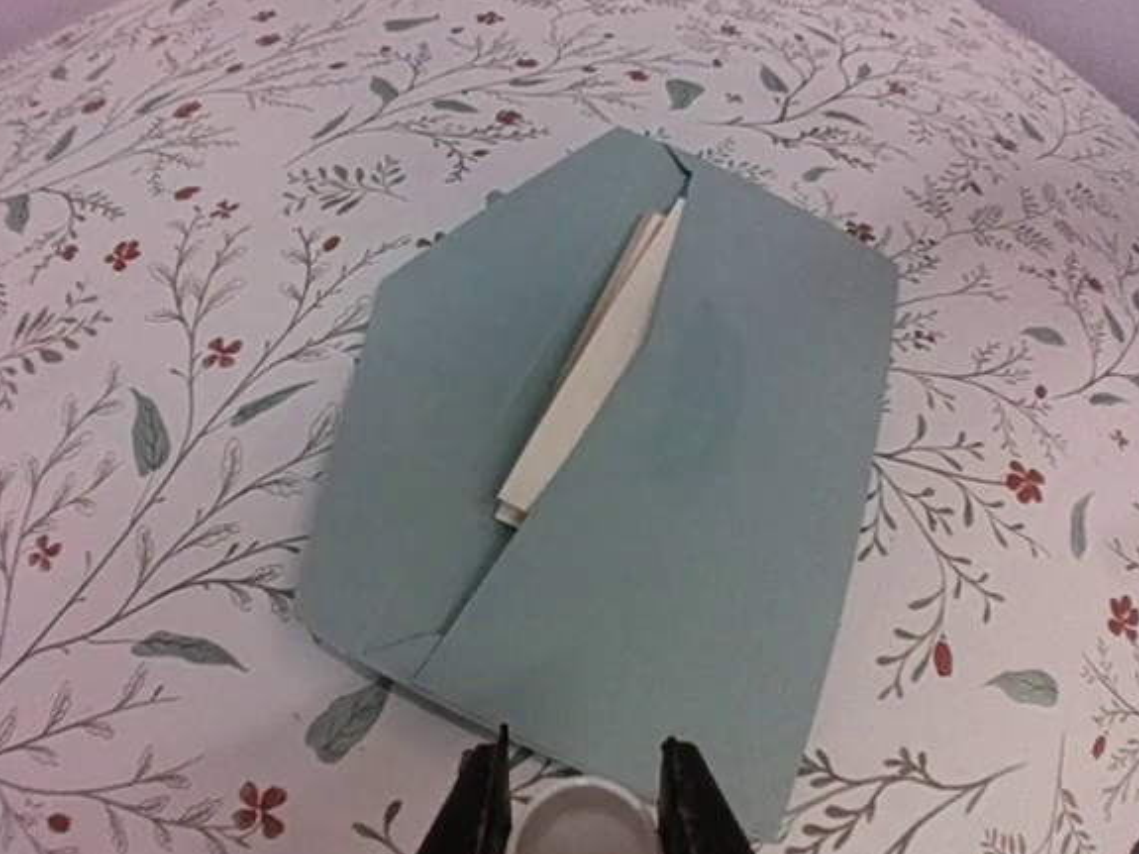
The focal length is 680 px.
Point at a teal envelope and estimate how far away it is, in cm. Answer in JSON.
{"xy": [660, 599], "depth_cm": 16.1}
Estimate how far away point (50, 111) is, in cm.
27.4
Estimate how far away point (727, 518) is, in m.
0.174
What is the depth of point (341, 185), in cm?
24.5
